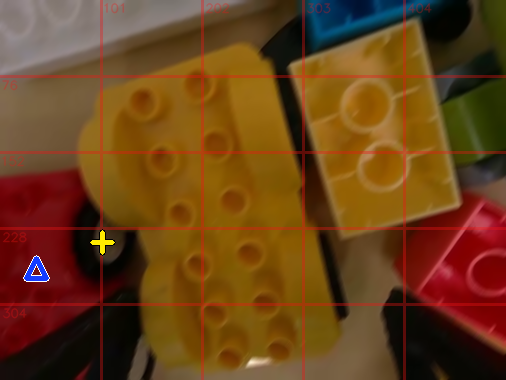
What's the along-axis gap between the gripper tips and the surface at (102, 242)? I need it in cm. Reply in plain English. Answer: The surface at (102, 242): 1.4 cm.
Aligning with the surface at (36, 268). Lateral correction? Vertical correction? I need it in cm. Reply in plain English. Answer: Go 6.9 cm to the left and 1.1 cm up.
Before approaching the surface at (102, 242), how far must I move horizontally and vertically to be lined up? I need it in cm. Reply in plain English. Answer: I'd say 5.3 cm to the left and 1.3 cm up.
